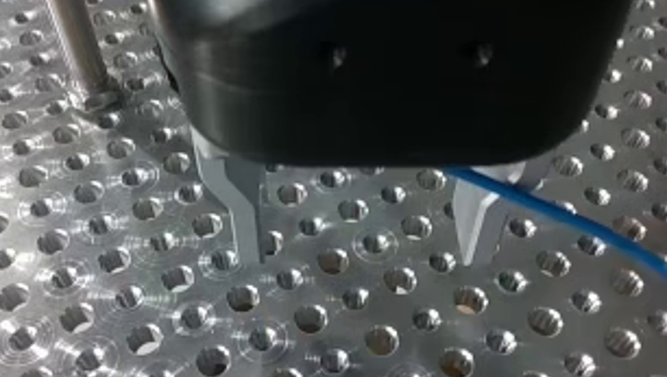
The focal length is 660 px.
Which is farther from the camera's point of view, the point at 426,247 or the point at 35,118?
the point at 35,118

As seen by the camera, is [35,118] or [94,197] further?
[35,118]

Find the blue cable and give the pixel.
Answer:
[615,238]

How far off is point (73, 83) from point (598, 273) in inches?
7.08

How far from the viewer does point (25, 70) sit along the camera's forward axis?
0.798 ft

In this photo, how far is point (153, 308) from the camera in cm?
18.1

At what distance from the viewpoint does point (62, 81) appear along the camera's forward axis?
0.788 feet

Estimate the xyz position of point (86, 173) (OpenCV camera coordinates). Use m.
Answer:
(-0.080, -0.005, 0.212)

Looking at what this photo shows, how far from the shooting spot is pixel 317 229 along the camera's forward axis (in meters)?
0.200

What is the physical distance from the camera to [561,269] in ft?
0.636

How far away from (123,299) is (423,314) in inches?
3.32

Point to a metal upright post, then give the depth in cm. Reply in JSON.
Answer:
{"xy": [68, 25], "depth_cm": 20.7}

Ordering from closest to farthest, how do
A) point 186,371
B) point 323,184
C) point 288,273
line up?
point 186,371 < point 288,273 < point 323,184

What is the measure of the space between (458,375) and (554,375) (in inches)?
0.96

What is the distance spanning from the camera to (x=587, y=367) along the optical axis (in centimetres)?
17.4

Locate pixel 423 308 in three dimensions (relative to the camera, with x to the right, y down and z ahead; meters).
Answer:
(0.025, 0.033, 0.183)

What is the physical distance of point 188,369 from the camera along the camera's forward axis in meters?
0.170

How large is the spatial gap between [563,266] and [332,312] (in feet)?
0.227

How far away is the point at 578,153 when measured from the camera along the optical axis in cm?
22.2
